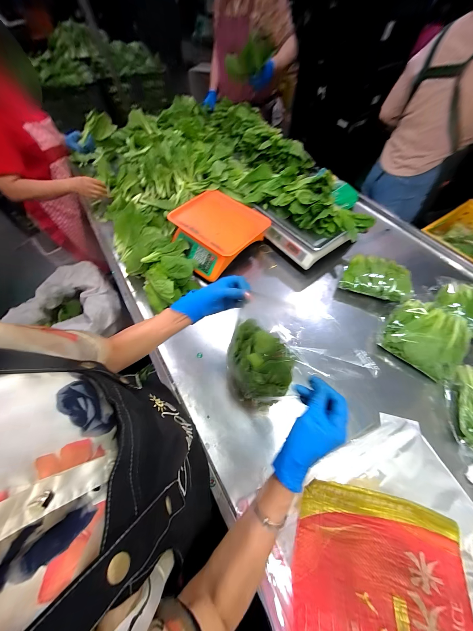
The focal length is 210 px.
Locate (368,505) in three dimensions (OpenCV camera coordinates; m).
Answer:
(0.258, 0.372, 0.410)

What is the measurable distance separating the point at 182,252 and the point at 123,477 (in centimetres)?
64.2

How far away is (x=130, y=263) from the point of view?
0.727m

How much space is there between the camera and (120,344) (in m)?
0.412

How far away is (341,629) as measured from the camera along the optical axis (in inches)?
13.48

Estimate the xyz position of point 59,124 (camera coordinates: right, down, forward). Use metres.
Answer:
(-1.160, -1.257, 1.379)

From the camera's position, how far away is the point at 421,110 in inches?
33.53

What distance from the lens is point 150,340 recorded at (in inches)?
16.82

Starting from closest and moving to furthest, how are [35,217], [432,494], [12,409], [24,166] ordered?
[12,409]
[432,494]
[24,166]
[35,217]

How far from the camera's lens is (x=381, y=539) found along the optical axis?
398 mm

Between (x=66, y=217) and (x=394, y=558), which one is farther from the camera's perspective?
(x=66, y=217)

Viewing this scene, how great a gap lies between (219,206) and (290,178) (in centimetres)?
27.2

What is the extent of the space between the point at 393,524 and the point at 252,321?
47.2 centimetres

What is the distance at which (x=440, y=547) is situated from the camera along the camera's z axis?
383 millimetres

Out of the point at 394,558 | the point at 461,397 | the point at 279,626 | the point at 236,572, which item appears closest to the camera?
the point at 236,572

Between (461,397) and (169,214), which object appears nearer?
(461,397)

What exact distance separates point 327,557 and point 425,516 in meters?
0.200

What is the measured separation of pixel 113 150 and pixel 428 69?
4.845ft

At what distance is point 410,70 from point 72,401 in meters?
1.585

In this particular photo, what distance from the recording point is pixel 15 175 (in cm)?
82.9

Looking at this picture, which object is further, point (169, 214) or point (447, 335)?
point (169, 214)

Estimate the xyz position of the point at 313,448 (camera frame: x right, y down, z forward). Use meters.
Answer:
(0.098, 0.170, 0.268)

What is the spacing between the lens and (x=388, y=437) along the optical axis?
0.498 metres
